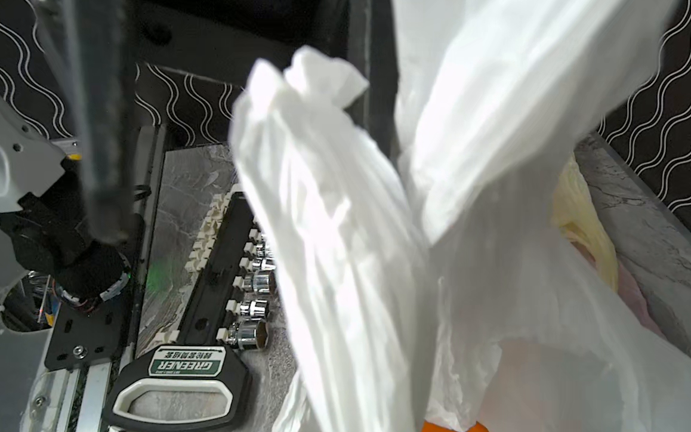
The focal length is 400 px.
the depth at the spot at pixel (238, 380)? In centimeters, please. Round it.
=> 39 cm.
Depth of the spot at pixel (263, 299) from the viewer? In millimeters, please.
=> The camera is 471 mm from the spot at pixel (263, 299).
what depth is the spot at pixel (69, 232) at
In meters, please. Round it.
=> The camera is 0.41 m from the spot at pixel (69, 232).
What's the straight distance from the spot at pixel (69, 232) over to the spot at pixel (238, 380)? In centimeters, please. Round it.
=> The distance is about 21 cm.
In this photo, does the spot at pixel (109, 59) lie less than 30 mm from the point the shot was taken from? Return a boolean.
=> False
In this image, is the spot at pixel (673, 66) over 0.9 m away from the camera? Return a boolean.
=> False
